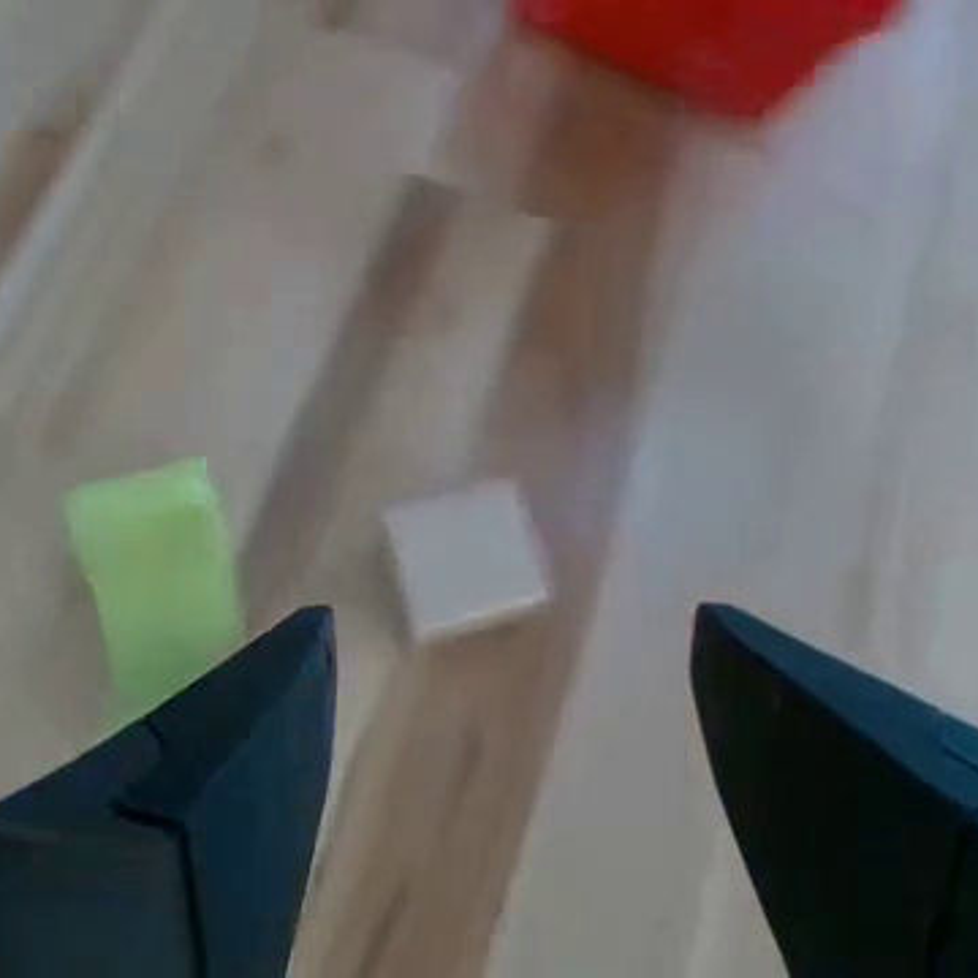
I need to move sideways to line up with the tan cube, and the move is 0.5 cm left.
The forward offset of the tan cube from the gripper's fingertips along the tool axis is 7.9 cm.
